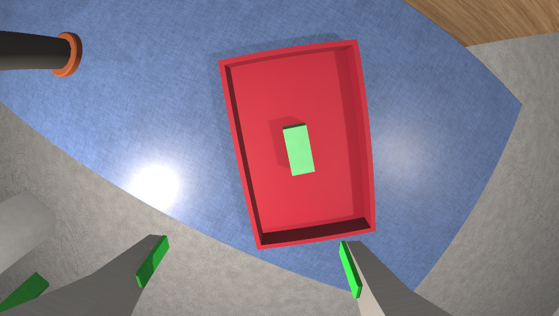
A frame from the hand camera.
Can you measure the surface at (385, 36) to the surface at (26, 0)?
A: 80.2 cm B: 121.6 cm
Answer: A: 80.2 cm
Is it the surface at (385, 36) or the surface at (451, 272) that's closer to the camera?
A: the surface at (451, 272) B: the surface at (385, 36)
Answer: B: the surface at (385, 36)
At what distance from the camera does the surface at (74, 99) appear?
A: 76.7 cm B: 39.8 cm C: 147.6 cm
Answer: B: 39.8 cm
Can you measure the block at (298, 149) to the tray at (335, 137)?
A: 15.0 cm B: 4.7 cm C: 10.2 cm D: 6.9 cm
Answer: D: 6.9 cm
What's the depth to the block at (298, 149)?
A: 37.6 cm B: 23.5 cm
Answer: A: 37.6 cm
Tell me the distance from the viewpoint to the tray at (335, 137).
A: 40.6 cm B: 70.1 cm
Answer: A: 40.6 cm
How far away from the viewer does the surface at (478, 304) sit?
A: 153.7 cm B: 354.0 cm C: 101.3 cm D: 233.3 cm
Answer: A: 153.7 cm
